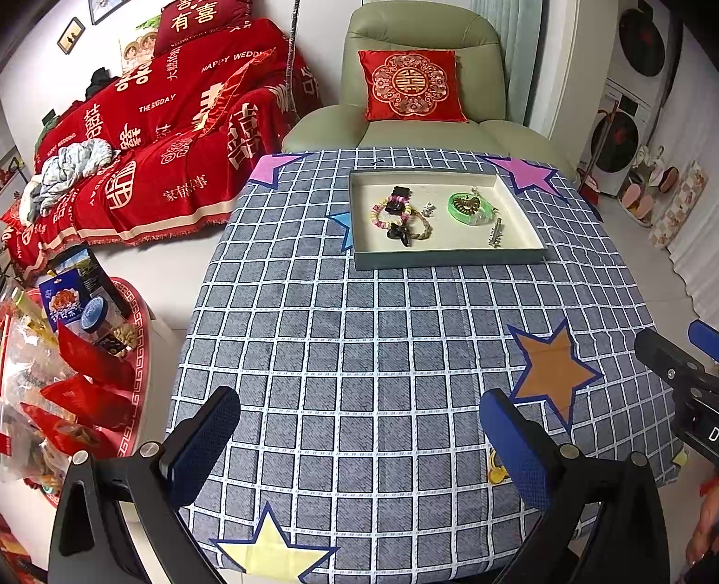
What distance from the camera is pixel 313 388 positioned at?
294mm

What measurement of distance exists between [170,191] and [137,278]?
517 mm

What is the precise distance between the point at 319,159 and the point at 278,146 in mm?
471

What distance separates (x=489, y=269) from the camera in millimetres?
384

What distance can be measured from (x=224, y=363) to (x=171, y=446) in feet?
0.897

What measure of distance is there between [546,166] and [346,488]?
81.8 cm

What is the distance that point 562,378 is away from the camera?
28.1 centimetres

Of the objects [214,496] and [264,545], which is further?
[214,496]

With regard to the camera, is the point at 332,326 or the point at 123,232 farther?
the point at 123,232

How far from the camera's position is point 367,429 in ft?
0.877

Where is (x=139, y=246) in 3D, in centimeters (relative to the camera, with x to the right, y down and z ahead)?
(-129.4, -28.9, 130.8)

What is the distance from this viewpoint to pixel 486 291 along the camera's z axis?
361 millimetres

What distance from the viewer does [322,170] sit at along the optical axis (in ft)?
1.818

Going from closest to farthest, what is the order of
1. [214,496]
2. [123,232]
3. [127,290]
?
[214,496]
[127,290]
[123,232]

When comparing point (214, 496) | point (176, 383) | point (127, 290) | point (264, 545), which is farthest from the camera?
point (127, 290)

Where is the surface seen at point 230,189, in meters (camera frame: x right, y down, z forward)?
(-0.523, -0.425, 1.034)

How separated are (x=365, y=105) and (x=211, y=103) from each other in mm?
852

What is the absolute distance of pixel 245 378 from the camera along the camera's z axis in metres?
0.301

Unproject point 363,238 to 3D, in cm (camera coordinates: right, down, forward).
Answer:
(0.6, -7.9, 41.9)

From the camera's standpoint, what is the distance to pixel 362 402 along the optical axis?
0.284 m

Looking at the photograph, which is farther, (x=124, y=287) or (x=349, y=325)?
(x=124, y=287)

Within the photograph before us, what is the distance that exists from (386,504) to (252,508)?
136mm

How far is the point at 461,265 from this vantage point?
1.265ft
